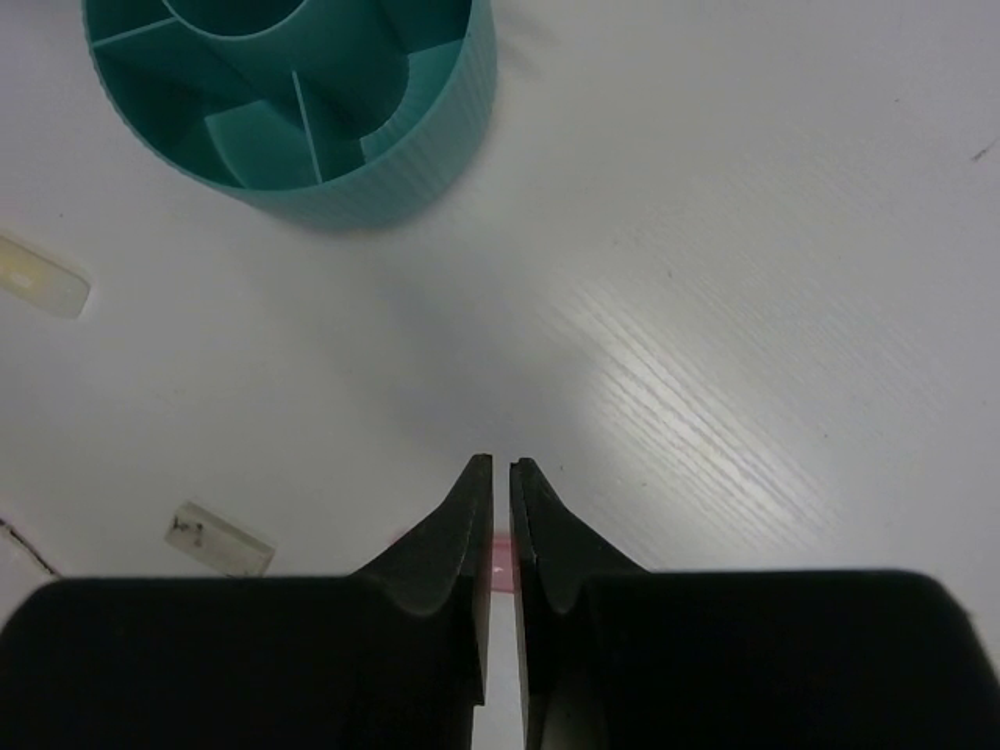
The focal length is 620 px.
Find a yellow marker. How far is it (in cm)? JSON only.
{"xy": [28, 274], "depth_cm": 32.7}
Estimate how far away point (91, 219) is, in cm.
32.6
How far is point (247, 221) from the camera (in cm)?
31.7
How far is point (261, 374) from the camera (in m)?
0.32
